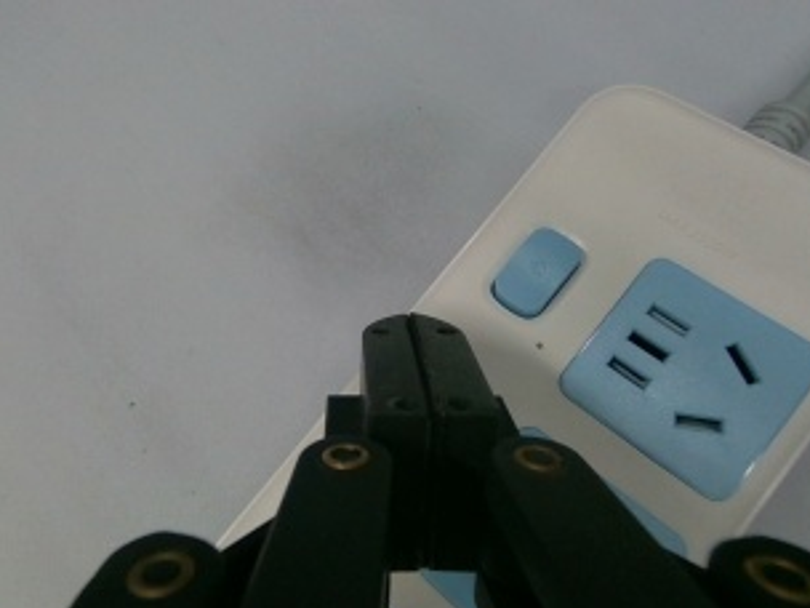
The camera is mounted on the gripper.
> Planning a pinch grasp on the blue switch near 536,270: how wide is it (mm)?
12
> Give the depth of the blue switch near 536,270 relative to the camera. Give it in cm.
11.6
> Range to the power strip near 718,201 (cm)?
11.3
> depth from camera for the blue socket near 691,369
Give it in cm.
10.5
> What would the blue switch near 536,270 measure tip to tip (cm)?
1.9
